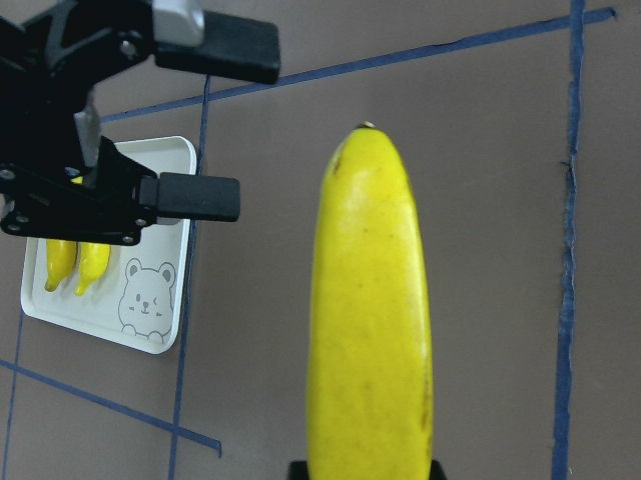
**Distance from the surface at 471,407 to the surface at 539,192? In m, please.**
They're about 0.174 meters apart.

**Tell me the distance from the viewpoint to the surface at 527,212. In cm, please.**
The depth is 35.2 centimeters.

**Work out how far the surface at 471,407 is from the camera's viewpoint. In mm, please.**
Maybe 361 millimeters.

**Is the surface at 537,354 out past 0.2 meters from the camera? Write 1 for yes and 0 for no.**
1

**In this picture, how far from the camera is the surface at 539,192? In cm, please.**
The camera is 34.9 centimeters from the surface at 539,192.

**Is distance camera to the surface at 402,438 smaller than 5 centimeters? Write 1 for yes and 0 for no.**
0

